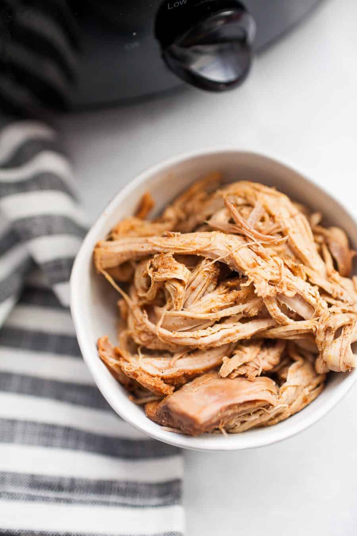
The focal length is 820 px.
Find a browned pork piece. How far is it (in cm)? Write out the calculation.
Position in the image: (211, 403)
Edges: (147, 416), (275, 388)
Span in pixels = √((275 − 147)² + (416 − 388)²) = 131 px
Physical span ≈ 6.0 cm
Depth = focal length × physical span ÷ span in pixels = 820 × 6.0 ÷ 131 = 37.6 cm
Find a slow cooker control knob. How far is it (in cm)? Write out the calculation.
Position in the image: (212, 49)
Edges: (171, 70), (254, 27)
Span in pixels = √((254 − 171)² + (70 − 27)²) = 93 px
Physical span ≈ 4.7 cm
Depth = focal length × physical span ÷ span in pixels = 820 × 4.7 ÷ 93 = 41.4 cm
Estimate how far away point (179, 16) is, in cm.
39.2
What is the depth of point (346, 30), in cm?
50.5
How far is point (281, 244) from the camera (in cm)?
40.0
